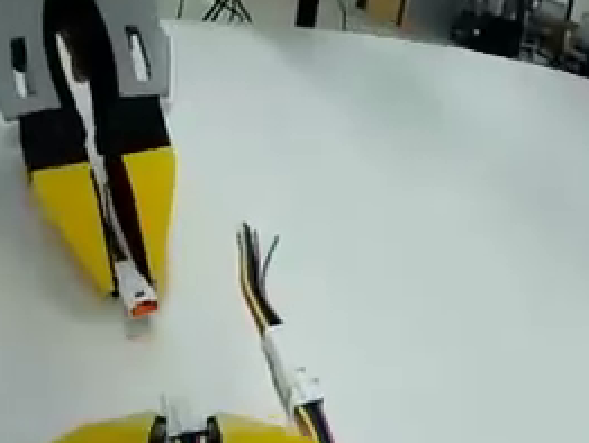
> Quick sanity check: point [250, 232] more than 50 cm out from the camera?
No
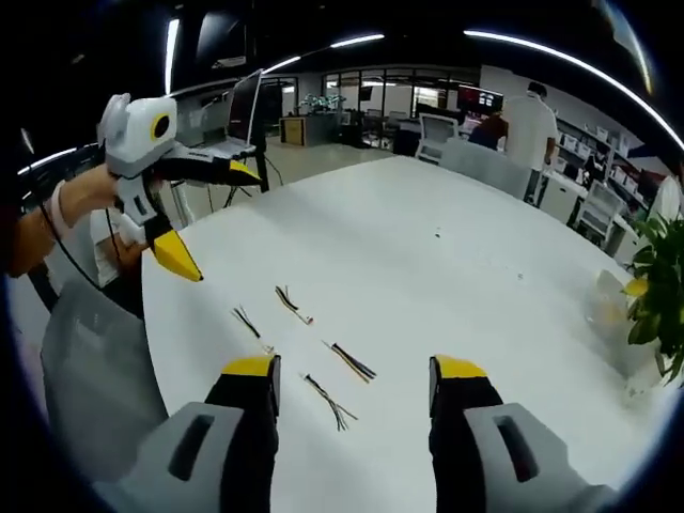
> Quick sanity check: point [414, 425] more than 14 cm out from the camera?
Yes
